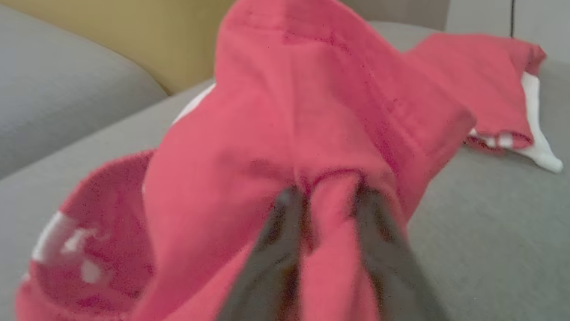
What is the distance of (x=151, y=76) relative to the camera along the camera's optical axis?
2.161 ft

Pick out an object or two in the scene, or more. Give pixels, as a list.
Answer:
- red garment (297, 74)

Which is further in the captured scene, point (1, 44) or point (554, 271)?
point (1, 44)

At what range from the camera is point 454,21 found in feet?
2.512

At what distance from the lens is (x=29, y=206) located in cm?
27.6

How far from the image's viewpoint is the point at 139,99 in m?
0.558

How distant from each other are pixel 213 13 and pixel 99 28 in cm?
29.0

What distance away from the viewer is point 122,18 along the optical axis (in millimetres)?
632

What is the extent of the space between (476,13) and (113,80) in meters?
0.694

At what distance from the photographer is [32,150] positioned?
46.1cm

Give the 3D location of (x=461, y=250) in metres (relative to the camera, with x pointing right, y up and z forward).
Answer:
(0.108, -0.055, 0.212)

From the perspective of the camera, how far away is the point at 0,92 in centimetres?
48.5

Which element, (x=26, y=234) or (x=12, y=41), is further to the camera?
(x=12, y=41)

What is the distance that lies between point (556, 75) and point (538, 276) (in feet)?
1.003

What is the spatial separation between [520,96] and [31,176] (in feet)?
1.369

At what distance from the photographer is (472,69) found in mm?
327

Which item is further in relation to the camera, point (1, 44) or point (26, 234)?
point (1, 44)

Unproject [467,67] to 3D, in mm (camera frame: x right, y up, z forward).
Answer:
(172, 88, 329)
